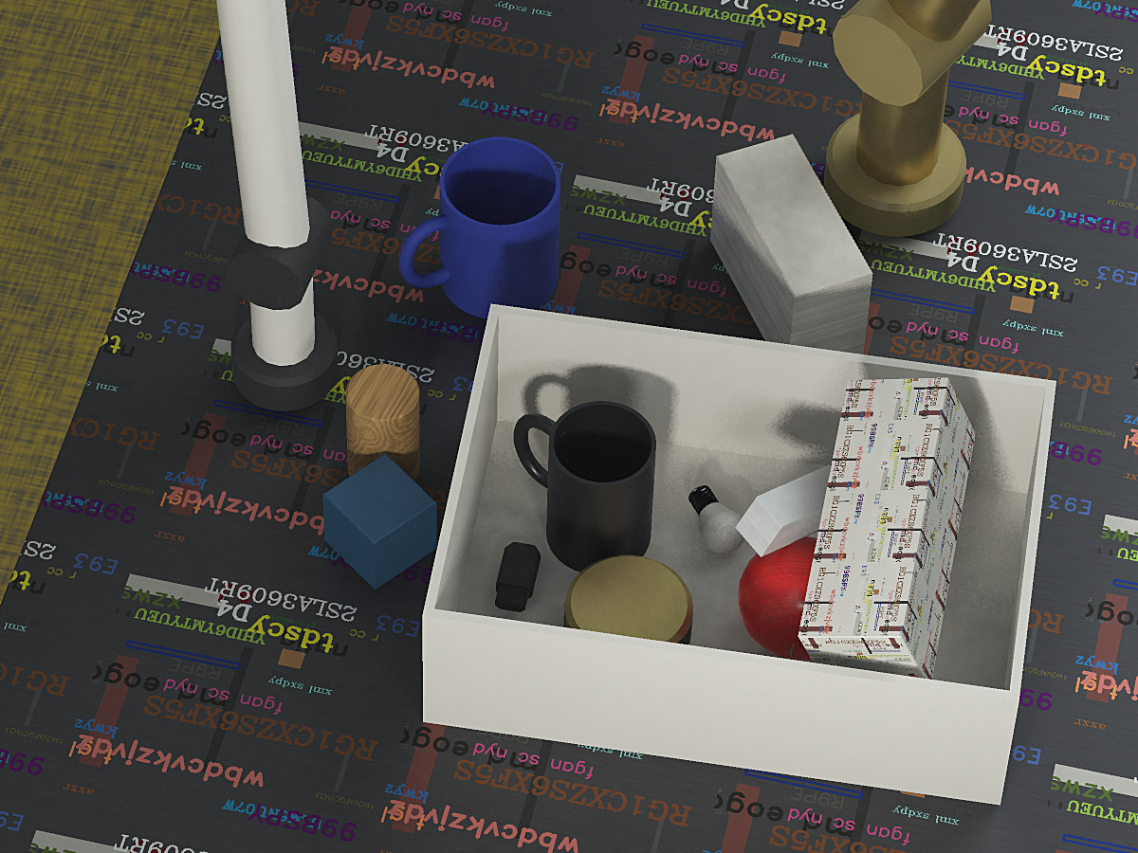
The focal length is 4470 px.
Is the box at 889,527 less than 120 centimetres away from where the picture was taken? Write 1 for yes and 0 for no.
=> 0
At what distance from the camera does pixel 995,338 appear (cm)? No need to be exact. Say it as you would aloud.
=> Three hundred fourteen centimetres.
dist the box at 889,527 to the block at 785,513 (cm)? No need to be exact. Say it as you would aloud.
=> Eight centimetres.
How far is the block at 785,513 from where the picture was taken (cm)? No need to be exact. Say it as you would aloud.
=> Two hundred eighty-nine centimetres.
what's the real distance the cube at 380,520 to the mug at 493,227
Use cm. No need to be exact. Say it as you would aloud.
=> Twenty-three centimetres.
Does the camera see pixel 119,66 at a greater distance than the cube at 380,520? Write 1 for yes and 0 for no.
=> 1
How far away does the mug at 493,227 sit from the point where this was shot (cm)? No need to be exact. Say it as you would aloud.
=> Three hundred six centimetres.
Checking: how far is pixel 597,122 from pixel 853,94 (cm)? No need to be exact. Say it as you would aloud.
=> Nineteen centimetres.
